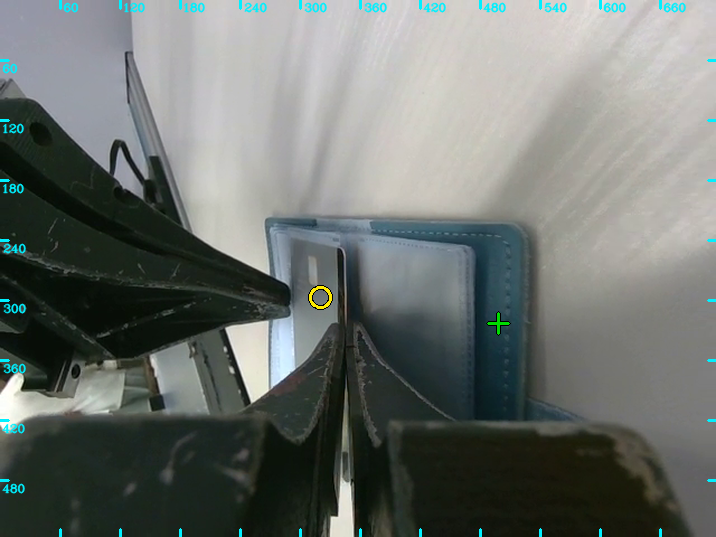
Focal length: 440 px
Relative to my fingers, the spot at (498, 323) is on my right.
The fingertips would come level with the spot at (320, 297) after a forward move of 23 millimetres.
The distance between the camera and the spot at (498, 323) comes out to 102 millimetres.
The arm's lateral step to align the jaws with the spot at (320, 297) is 11 millimetres to the left.
